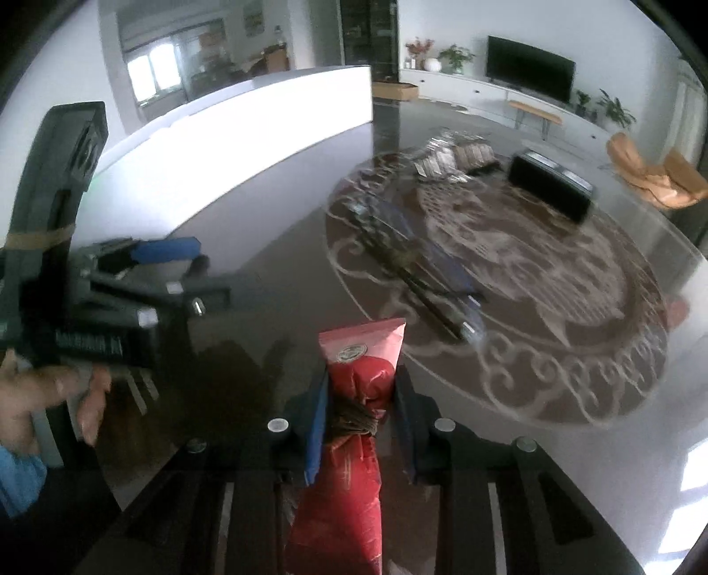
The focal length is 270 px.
For the spot at 532,346 versus the spot at 363,388, the deeper object is the spot at 532,346.
Looking at the spot at 244,389 and the spot at 544,246, the camera sits closer to the spot at 244,389.
The 3D distance between the spot at 567,390 and the spot at 228,353 comes to 19.0 cm.
Looking through the camera, the spot at 567,390 is about 11.1 cm away.
Relative to the camera, the spot at 536,181 sits at a depth of 21.4 cm.
As the crow flies, the spot at 363,388 to the spot at 544,246 is 18.1 cm.
The spot at 228,353 sits 14.1 cm from the camera.
